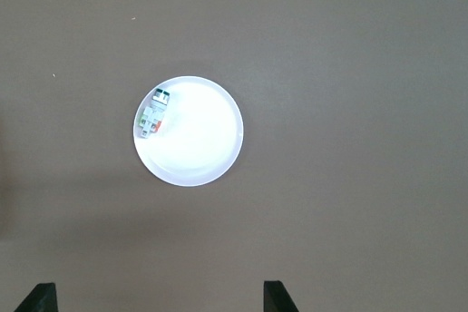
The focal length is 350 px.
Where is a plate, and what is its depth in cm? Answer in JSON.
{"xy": [196, 145], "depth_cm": 60.6}
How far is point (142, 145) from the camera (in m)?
0.600
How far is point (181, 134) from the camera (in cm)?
60.6
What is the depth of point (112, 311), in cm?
64.2
